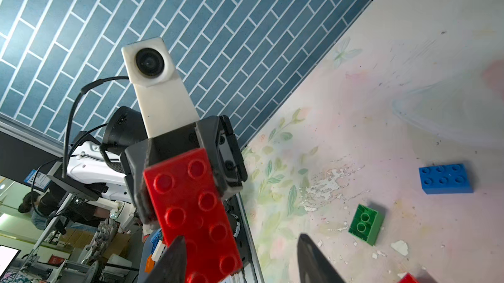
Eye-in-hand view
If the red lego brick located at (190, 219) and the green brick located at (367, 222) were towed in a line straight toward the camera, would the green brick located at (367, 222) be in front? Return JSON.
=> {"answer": "no"}
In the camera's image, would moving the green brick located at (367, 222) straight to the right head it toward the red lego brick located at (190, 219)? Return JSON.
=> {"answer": "no"}
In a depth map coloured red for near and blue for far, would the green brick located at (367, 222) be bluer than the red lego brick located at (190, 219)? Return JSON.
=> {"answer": "yes"}
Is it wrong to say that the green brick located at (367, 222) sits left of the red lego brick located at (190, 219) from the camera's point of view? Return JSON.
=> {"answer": "yes"}
